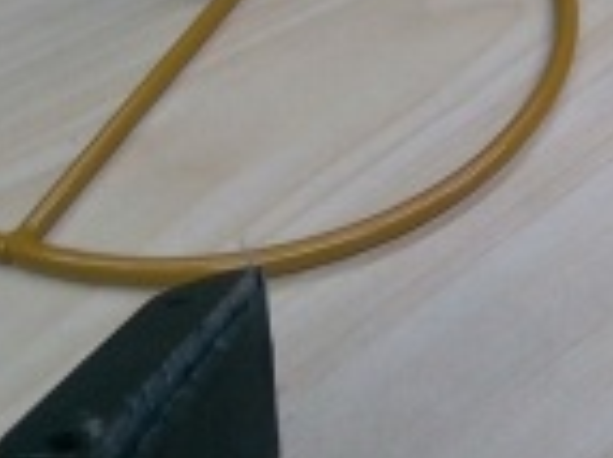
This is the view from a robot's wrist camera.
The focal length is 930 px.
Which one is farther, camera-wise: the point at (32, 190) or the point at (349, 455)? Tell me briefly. Probably the point at (32, 190).
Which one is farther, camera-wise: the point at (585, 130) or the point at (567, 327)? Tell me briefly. Probably the point at (585, 130).
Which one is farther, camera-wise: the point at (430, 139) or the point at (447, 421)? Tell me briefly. Probably the point at (430, 139).
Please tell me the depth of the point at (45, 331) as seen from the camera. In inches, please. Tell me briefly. About 7.1 inches.
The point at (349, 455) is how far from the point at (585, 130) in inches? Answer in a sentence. My estimate is 3.4 inches.
